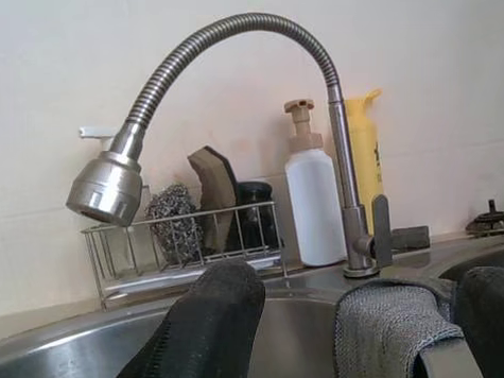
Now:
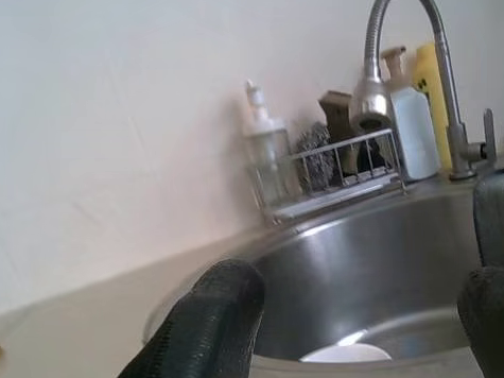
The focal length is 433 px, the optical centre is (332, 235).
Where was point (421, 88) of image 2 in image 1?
hidden
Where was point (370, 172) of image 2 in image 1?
[243, 251]
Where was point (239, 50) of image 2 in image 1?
[108, 89]
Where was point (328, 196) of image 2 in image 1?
[181, 275]
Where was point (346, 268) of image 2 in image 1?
hidden
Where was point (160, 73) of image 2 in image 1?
[7, 108]
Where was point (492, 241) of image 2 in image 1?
out of view
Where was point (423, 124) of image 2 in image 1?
[325, 199]
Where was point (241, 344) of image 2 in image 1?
on the gripper
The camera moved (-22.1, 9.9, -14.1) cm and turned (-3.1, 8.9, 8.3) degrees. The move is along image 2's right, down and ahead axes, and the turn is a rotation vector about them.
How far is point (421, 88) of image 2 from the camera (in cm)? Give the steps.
In image 1: hidden, so can't triangulate
Depth by eye ≈ 65.5 cm
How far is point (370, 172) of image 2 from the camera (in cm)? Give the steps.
In image 1: (243, 251)
Lens distortion: small
Corrected for the turn = (243, 251) rotated by (3.1, -8.9, -8.3) degrees = (172, 246)
Disparity in x = 172 − 370 = -198 px
Pixels from centre = 172 − 332 = -160 px
Depth = (focal length × move right − pixels from centre × move ahead) ÷ disparity = (433 × (-22.1) − (-160) × (-14.1)) ÷ (-198) = (-9569.3 − 2256) ÷ (-198) = -11825.3 ÷ (-198) = 59.7 cm
